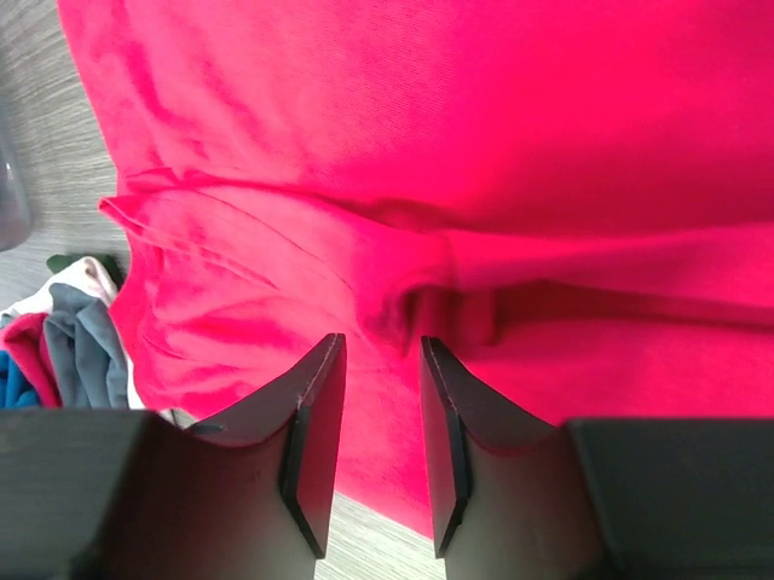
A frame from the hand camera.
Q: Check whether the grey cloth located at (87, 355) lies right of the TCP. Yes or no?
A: no
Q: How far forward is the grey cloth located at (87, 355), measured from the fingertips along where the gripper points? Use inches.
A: 2.7 inches
